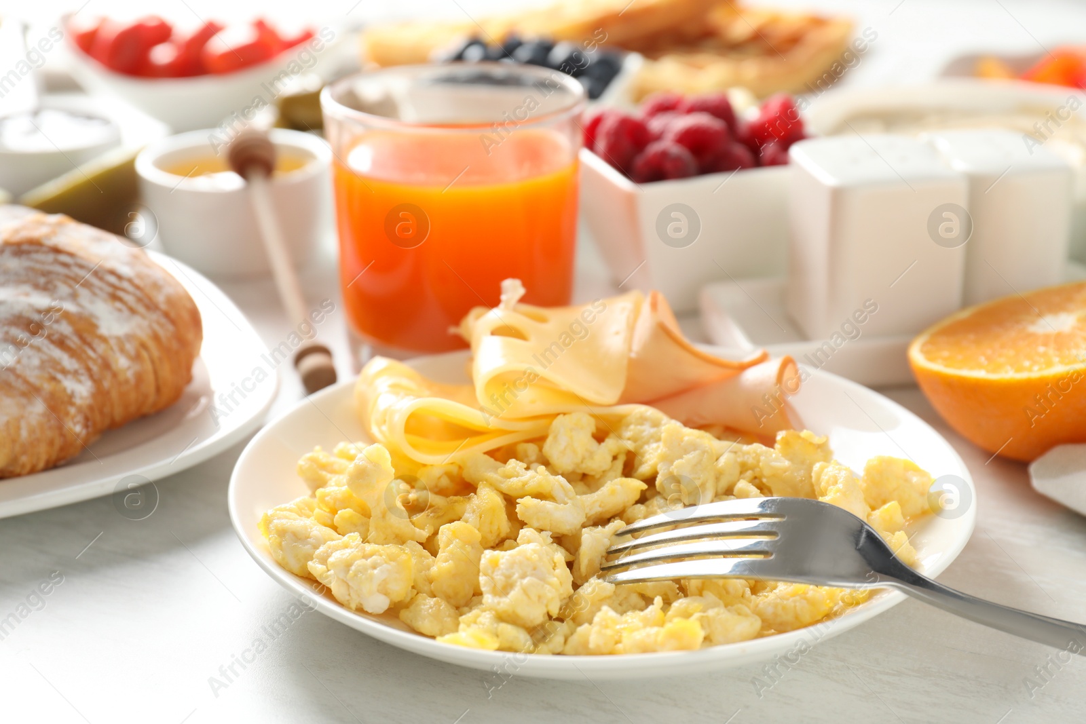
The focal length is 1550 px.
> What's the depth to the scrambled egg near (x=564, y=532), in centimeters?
about 41.4 centimeters
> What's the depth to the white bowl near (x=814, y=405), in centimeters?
about 47.5 centimeters
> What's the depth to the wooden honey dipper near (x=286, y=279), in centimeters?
about 57.3 centimeters
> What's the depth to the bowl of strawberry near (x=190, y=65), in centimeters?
about 74.6 centimeters
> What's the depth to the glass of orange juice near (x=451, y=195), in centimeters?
about 51.4 centimeters
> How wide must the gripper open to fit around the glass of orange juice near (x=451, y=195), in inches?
about 3.7 inches
